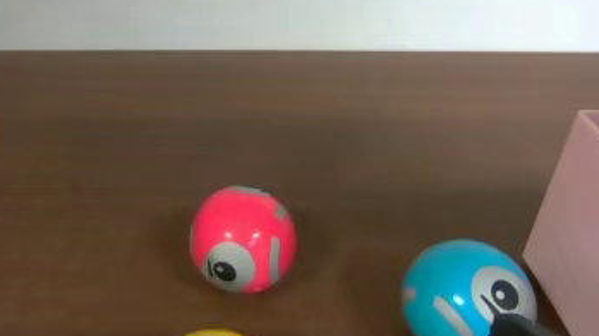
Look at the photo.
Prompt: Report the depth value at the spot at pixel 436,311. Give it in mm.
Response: Around 267 mm.

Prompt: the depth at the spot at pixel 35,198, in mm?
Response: Looks like 378 mm.

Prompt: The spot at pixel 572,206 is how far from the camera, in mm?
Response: Maybe 295 mm.

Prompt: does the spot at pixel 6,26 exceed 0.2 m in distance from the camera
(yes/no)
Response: Yes

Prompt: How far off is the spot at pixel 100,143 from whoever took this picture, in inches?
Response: About 17.4 in from the camera.

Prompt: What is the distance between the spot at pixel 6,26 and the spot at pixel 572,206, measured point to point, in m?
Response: Straight line: 0.564 m.

